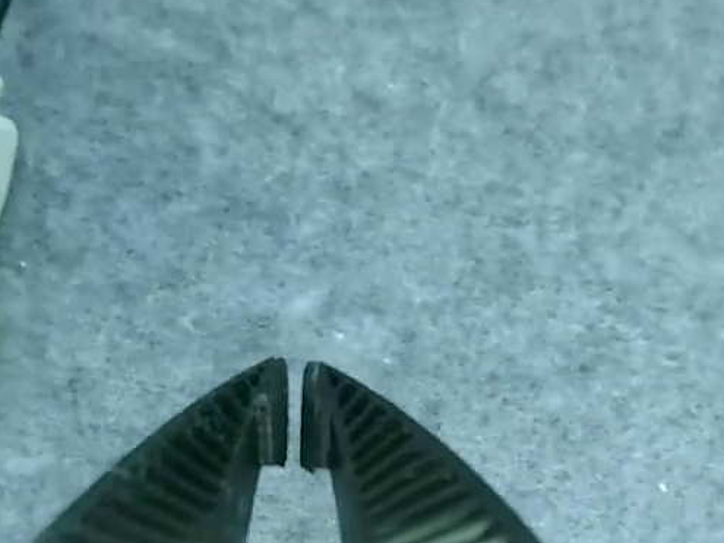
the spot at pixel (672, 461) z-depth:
7 in
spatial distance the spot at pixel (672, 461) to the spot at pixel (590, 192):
3 in
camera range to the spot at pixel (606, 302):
6 in
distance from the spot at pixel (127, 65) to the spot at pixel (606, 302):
5 in
